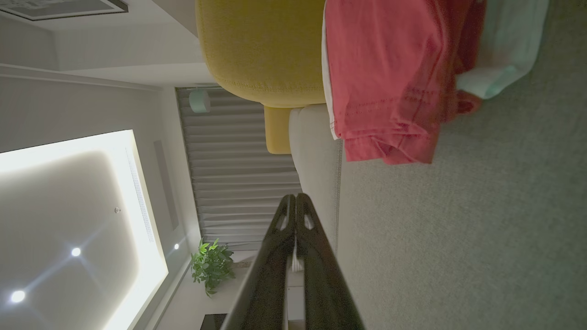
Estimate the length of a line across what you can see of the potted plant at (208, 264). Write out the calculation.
Real size ≈ 71.3 cm
Edge pixels: (193, 278), (228, 249)
Size in pixels = √((228 - 193)² + (278 - 249)²) = 45 px
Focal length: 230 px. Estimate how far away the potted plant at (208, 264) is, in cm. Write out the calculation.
Distance = focal length × real size / size in pixels = 230 × 71.3 / 45 = 364.4 cm
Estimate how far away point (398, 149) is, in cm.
14.8
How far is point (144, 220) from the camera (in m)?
2.830
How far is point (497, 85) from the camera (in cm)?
10.0
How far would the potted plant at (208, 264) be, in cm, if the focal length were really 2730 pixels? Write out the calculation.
Distance = focal length × real size / size in pixels = 2730 × 71.3 / 45 = 4325.5 cm
